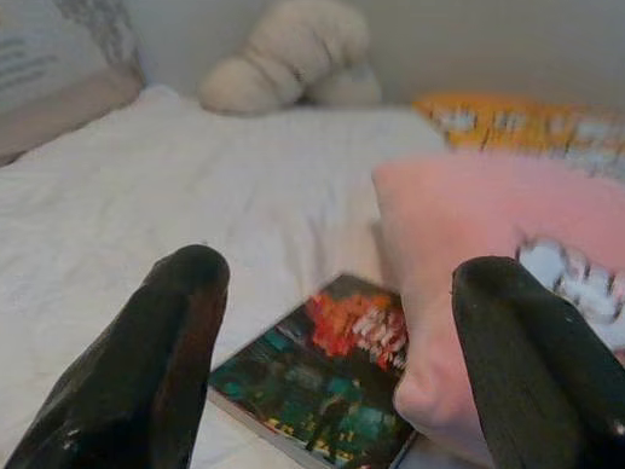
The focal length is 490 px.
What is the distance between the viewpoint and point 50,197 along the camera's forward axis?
685 mm

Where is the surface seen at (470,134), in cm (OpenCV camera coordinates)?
(38.8, -24.4, 121.0)

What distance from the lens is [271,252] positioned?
0.588 m

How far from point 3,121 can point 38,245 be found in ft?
1.418

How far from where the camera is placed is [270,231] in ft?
2.099

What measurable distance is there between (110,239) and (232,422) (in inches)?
12.72

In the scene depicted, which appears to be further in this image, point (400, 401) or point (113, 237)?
point (113, 237)

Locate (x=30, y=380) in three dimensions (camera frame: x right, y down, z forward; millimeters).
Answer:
(-217, 112, 365)

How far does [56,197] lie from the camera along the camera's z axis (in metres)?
0.687

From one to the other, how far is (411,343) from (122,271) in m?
0.352

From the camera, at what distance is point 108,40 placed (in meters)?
1.211

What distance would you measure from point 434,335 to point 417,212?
163mm

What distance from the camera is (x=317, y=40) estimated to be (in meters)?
1.208

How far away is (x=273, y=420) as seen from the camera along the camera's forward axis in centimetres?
34.2

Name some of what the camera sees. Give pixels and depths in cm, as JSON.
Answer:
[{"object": "colourful book", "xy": [324, 381], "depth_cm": 37.8}]

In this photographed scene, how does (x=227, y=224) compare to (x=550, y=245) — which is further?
(x=227, y=224)

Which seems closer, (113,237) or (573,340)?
(573,340)

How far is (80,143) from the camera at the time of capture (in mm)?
902
